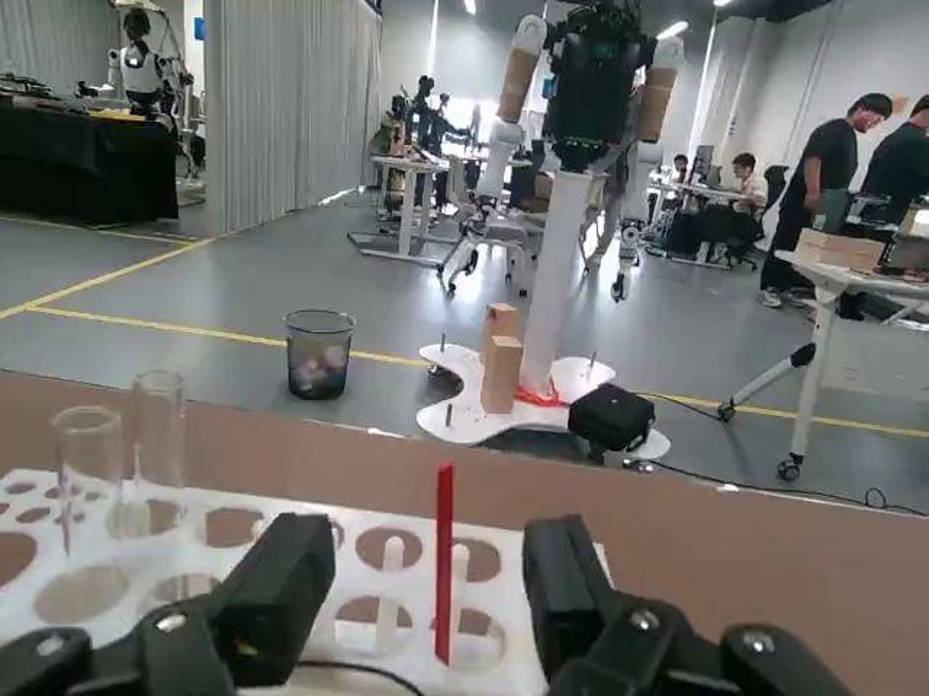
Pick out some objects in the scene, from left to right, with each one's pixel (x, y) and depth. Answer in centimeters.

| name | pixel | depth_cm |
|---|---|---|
| black cloth table | [77, 167] | 386.8 |
| clear glass test tube | [89, 453] | 14.9 |
| clear glass test tube | [158, 508] | 19.5 |
| gray curtain | [292, 87] | 522.3 |
| black mesh trash bin | [318, 341] | 202.0 |
| white desk | [386, 244] | 495.4 |
| red plastic stick | [446, 473] | 15.8 |
| wooden block | [501, 319] | 217.7 |
| wooden block | [502, 360] | 183.1 |
| black bag | [611, 418] | 176.4 |
| cardboard box | [655, 99] | 173.4 |
| cardboard box | [655, 77] | 170.5 |
| black bag | [684, 238] | 638.3 |
| white desk | [704, 254] | 632.6 |
| cardboard box | [813, 245] | 203.3 |
| white desk | [861, 357] | 196.8 |

